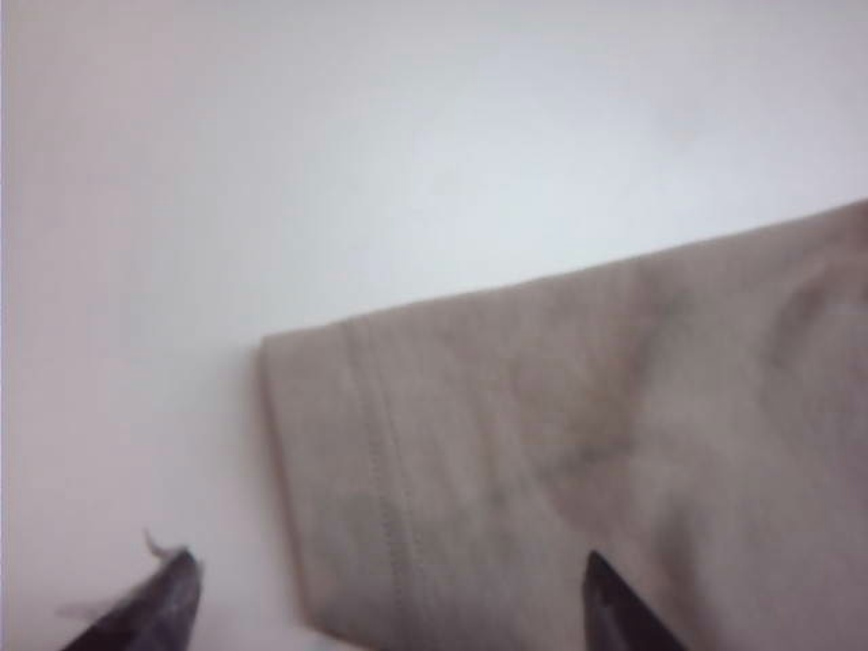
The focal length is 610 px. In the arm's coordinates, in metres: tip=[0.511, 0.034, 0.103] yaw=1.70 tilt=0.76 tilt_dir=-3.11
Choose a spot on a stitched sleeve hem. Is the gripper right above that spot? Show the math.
Stitched sleeve hem: pixel (387, 501)
Where the gripper would land: (385, 539)
Gap right in the picture ~ 0.000 m
Gap up in the picture ~ 0.009 m
Picture right, in the arm's axes = (cos(yaw), sin(yaw)) = (cos(1.70), sin(1.70)) = (-0.129, 0.992)
Picture up, in the arm's axes = (-sin(yaw), cos(yaw)) = (-0.992, -0.129)
Move = gap right * picture right + gap up * picture up = 0.000 * (-0.129, 0.992) + 0.009 * (-0.992, -0.129) = (-0.009, -0.001) m
Target = tip + move = (0.511, 0.034) + (-0.009, -0.001) = (0.502, 0.033) m
Length of the move = sqrt((-0.009)**2 + (-0.001)**2) = 0.009 m
Lined up (within 0.02 m)? 0.009 < 0.02, so yes
